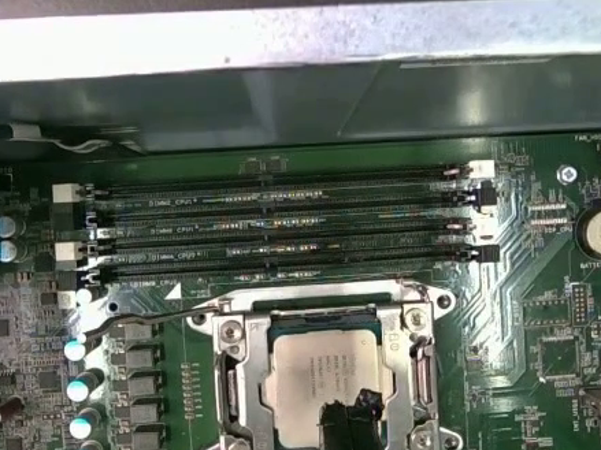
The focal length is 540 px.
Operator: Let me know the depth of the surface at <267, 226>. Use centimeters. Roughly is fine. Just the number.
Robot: 21
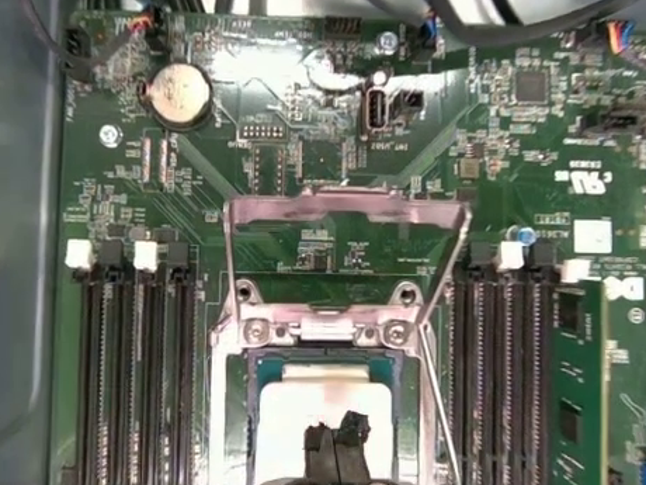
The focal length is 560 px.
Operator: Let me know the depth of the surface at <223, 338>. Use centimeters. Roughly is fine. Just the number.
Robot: 19
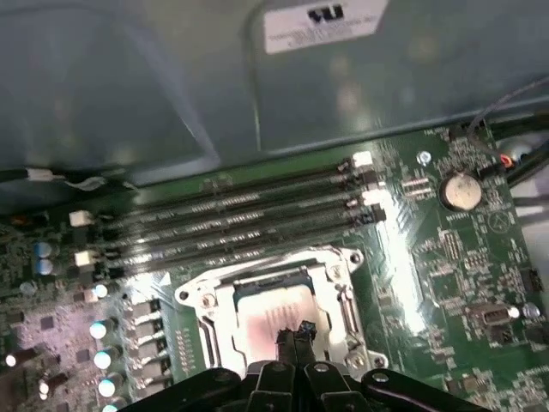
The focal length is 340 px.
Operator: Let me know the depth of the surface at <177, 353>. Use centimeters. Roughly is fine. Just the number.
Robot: 18
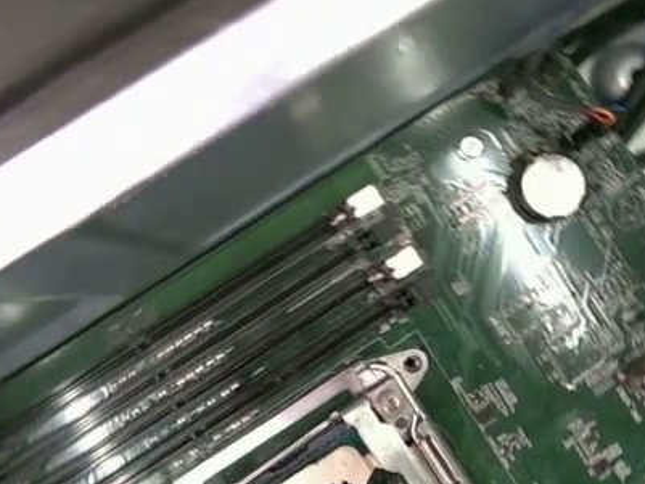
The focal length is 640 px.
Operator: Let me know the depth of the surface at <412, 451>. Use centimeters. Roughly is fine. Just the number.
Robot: 19
